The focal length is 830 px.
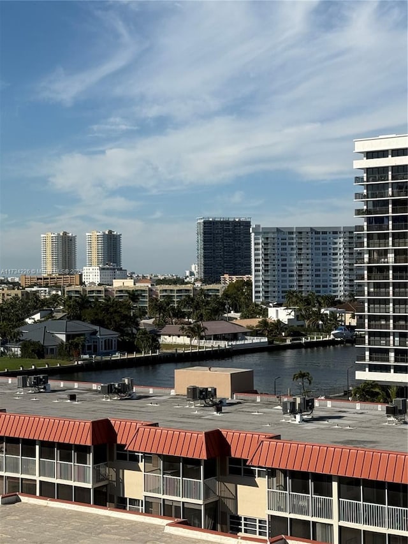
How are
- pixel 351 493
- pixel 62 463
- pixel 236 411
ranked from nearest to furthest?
pixel 351 493 < pixel 62 463 < pixel 236 411

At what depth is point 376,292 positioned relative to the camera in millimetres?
68938

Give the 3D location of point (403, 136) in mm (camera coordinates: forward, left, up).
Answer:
(65688, -15910, 10809)

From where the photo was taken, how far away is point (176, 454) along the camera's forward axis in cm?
2597

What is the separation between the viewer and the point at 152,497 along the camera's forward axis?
26953mm

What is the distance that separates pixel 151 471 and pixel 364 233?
46027 mm

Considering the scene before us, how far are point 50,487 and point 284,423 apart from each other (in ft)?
29.4

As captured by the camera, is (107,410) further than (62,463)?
Yes

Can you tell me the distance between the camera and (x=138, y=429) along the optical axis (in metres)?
27.3

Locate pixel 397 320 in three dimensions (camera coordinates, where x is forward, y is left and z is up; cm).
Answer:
(6769, -1587, -397)

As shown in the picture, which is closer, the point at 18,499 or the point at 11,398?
the point at 18,499

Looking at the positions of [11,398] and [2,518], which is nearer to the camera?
[2,518]

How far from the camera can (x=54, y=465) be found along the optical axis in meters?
28.5

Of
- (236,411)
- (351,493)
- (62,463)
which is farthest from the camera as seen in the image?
(236,411)

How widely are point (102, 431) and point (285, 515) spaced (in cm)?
700

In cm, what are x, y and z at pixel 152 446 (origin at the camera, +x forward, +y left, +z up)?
(2655, 165, -560)

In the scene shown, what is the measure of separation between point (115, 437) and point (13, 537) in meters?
6.22

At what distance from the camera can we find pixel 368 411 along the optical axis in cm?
3434

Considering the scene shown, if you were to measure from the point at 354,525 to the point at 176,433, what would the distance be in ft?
20.4

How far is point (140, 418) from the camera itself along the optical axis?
32.5 meters

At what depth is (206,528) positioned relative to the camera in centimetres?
2614

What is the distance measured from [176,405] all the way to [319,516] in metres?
13.2

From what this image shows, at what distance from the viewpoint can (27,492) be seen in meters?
29.1
